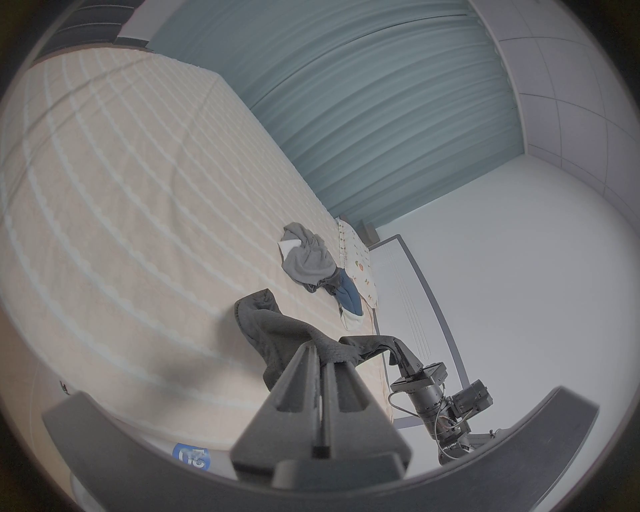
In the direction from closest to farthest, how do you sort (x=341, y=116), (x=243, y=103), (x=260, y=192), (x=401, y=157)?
(x=260, y=192), (x=243, y=103), (x=341, y=116), (x=401, y=157)

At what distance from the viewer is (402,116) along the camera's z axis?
3.776 ft

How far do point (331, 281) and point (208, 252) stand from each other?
1.485 feet

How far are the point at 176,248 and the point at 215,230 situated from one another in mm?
115

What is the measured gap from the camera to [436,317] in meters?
0.909

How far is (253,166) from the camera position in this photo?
66.6 centimetres

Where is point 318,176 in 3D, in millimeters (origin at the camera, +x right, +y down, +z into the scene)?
(-11, -750, 1541)

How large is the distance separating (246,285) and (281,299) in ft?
0.394

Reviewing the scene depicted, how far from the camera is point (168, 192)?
28.7 cm

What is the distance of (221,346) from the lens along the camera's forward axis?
273 mm

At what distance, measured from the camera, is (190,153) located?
37.1 centimetres

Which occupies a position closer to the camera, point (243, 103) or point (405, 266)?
point (243, 103)

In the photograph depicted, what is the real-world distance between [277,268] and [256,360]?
0.275 metres

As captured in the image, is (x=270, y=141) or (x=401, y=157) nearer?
(x=270, y=141)

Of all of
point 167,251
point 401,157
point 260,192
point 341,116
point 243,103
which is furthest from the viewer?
point 401,157

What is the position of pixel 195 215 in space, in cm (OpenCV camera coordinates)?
(-28.3, -9.3, 33.8)

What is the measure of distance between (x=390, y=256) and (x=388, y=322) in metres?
0.615

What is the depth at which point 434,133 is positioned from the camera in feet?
3.959

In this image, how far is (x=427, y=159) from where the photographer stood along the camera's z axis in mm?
1377

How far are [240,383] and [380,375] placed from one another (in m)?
0.882

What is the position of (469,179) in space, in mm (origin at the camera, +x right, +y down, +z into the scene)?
(1661, -847, 1444)

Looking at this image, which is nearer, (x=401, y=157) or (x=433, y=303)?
(x=433, y=303)

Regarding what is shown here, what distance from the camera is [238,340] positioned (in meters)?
0.309
